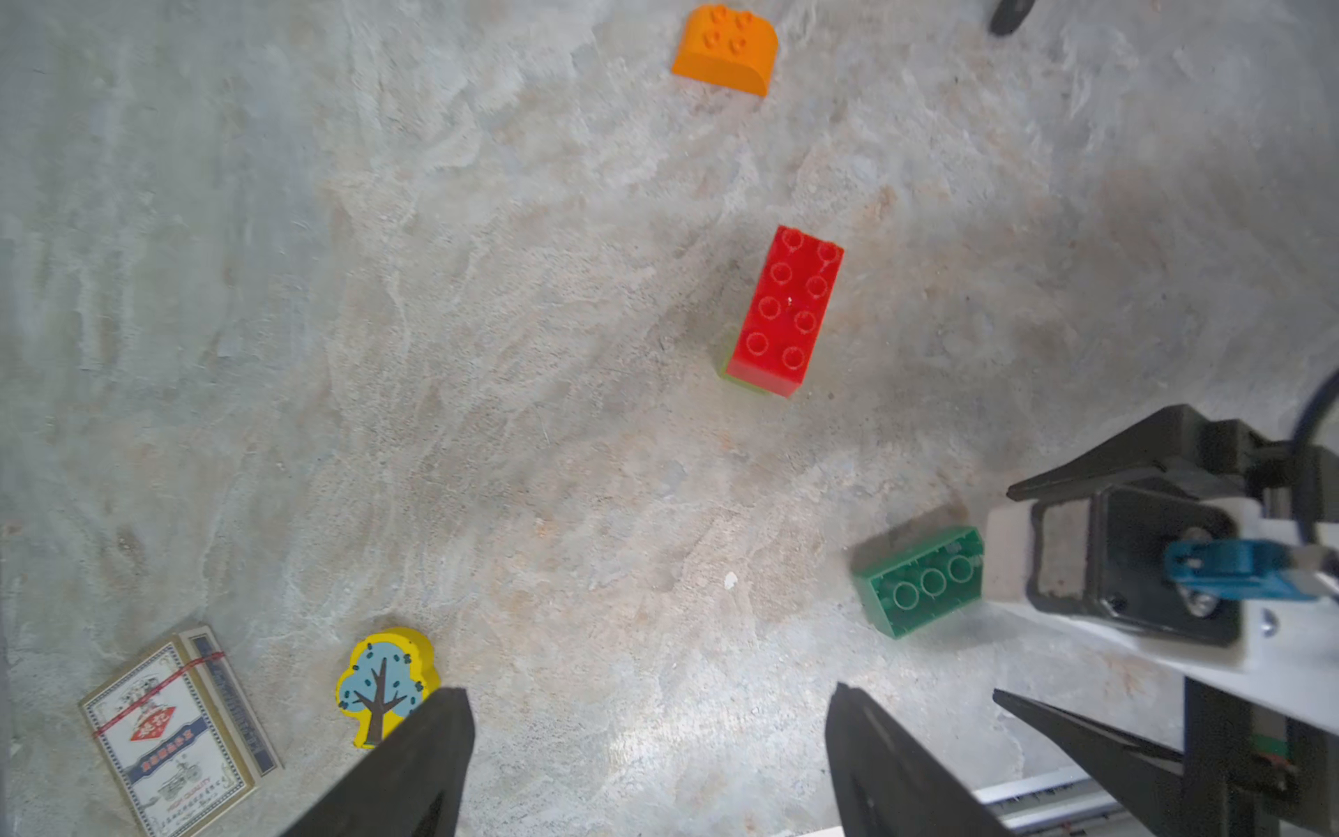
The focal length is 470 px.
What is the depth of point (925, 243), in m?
0.278
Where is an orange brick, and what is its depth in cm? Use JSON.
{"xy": [727, 50], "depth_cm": 27.4}
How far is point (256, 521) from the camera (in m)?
0.264
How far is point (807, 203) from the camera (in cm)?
28.2
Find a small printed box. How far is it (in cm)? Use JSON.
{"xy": [169, 716], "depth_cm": 23.6}
